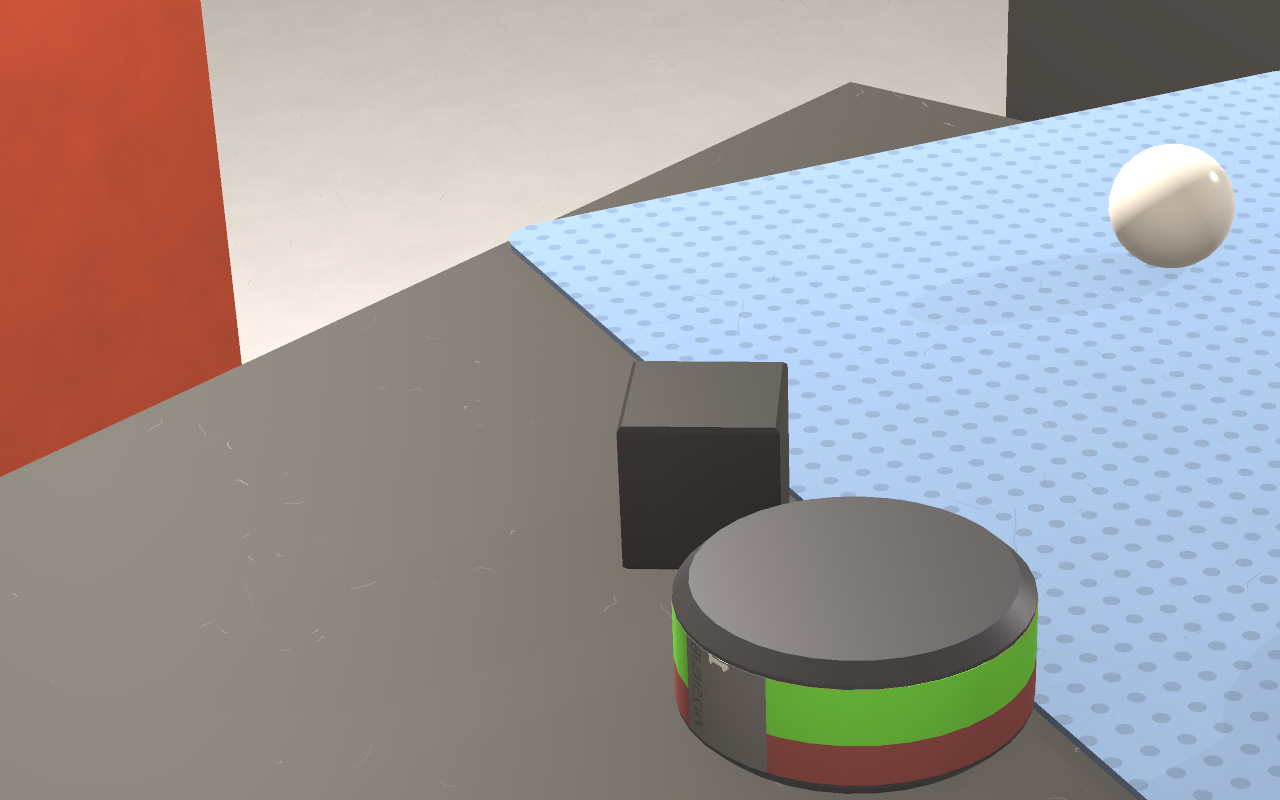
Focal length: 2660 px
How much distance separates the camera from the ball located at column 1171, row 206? 83.6cm.
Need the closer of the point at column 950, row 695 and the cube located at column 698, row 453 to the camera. The point at column 950, row 695.
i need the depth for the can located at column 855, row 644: 59.0cm.
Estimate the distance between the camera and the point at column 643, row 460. 68.5cm.
